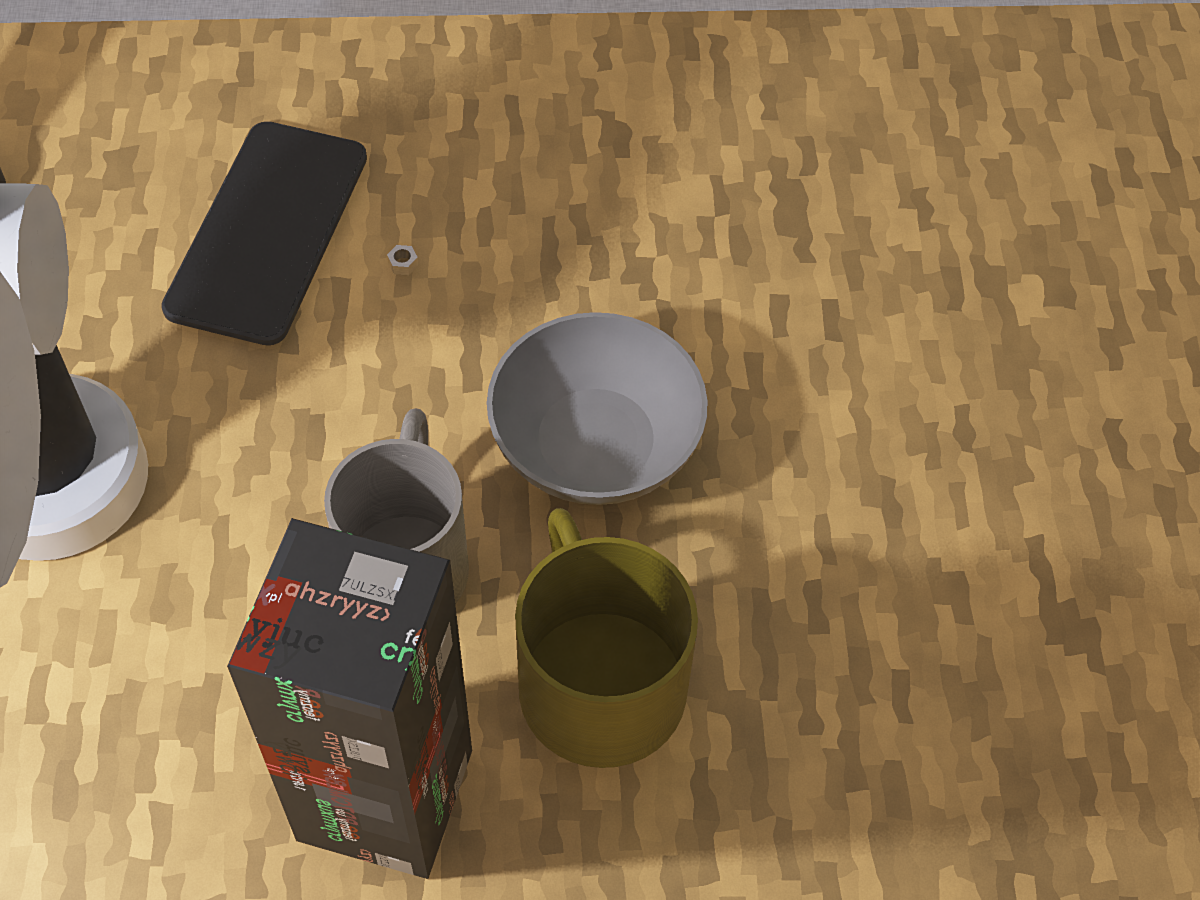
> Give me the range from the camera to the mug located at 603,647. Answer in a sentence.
From the viewpoint of this photo, the mug located at 603,647 is 91.4 centimeters away.
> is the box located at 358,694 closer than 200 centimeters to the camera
yep
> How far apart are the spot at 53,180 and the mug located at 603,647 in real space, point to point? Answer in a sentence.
The distance from the spot at 53,180 to the mug located at 603,647 is 46.9 centimeters.
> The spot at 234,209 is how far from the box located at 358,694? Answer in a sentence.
Measured in 3D, the distance from the box located at 358,694 to the spot at 234,209 is 47.3 centimeters.
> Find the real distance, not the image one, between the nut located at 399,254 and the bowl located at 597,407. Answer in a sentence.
The distance of the nut located at 399,254 from the bowl located at 597,407 is about 16.3 centimeters.
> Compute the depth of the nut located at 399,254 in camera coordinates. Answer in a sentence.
Looking through the camera, the nut located at 399,254 is about 104.8 centimeters away.
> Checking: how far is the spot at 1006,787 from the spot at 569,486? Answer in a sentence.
The straight-line distance between the spot at 1006,787 and the spot at 569,486 is 28.2 centimeters.
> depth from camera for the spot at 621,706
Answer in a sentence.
The range from the camera to the spot at 621,706 is 81.7 centimeters.
